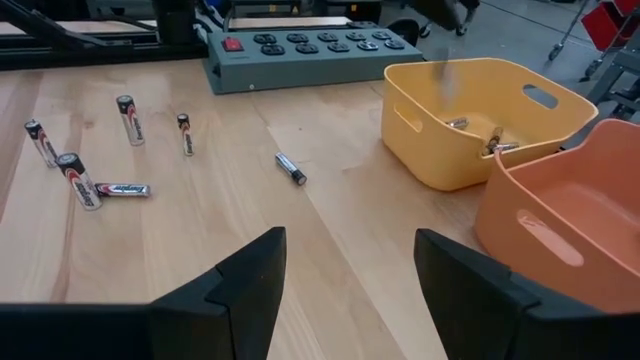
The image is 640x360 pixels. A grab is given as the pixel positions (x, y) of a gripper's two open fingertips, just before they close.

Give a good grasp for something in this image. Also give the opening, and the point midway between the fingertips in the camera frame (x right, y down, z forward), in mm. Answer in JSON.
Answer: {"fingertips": [[50, 195], [113, 182]], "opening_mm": 42, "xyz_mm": [-185, 6, 250]}

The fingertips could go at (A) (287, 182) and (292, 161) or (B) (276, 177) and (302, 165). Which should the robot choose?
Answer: B

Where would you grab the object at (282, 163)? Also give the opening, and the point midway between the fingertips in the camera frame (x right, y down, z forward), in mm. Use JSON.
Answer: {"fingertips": [[275, 175], [301, 164]], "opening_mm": 31, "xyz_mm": [-32, -11, 319]}

